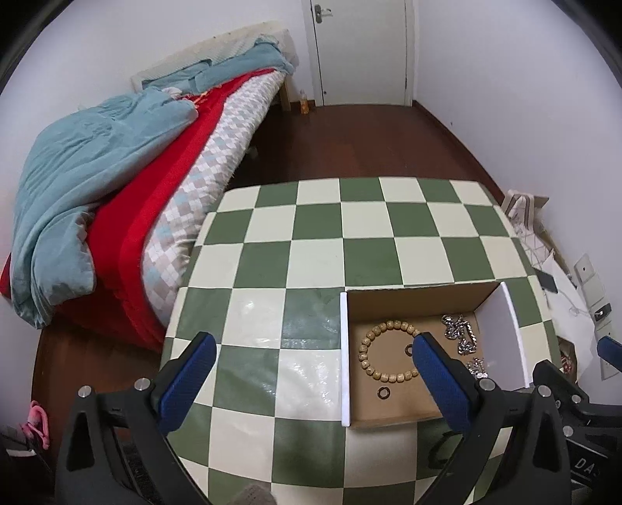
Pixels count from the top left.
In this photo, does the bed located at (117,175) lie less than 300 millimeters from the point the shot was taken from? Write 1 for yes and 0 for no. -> 0
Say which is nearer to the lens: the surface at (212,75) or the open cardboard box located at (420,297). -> open cardboard box located at (420,297)
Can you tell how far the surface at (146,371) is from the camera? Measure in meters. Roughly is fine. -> 0.68
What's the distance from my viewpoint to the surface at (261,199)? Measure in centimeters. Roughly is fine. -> 42
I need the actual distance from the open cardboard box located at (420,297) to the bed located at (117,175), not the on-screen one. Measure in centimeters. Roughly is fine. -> 69
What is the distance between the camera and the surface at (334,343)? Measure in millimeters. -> 260
